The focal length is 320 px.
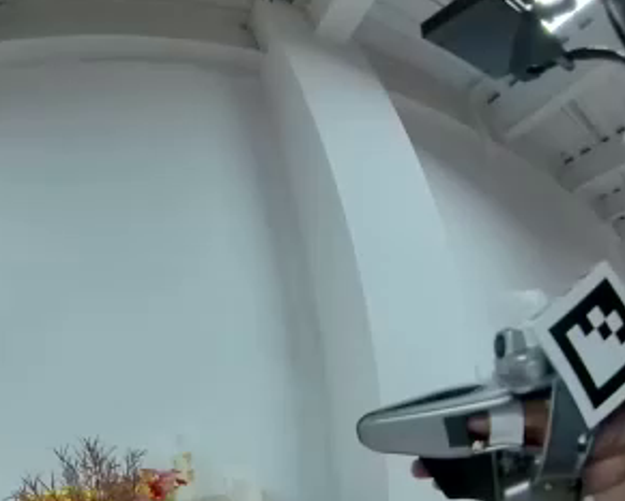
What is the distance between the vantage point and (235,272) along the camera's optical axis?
1130mm

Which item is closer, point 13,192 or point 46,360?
point 46,360

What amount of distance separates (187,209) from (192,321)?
0.42 m

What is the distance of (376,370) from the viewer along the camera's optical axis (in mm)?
999

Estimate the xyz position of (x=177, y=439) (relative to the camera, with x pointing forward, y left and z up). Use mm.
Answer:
(753, 359, -530)

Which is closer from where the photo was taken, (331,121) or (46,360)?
(46,360)

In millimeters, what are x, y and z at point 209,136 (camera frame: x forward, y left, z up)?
(1363, 398, 494)

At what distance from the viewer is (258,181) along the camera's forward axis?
138.8cm

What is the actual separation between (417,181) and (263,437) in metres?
1.26

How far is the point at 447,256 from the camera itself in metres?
1.44

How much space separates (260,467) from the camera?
87.3cm

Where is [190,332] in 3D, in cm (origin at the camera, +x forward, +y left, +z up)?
(94.2, 37.2, -24.5)

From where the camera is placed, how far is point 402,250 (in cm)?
129.5

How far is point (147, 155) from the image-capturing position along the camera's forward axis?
1.16 metres

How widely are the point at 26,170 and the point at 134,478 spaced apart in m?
1.11

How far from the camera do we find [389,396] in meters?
0.97

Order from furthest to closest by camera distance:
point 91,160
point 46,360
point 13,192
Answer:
point 91,160, point 13,192, point 46,360

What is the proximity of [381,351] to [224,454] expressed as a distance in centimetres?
58.9

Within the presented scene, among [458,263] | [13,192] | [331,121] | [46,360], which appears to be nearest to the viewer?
[46,360]

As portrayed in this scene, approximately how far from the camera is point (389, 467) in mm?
871

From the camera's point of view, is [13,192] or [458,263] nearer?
[13,192]

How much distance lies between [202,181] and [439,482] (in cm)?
122.3

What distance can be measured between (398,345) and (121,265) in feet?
3.06
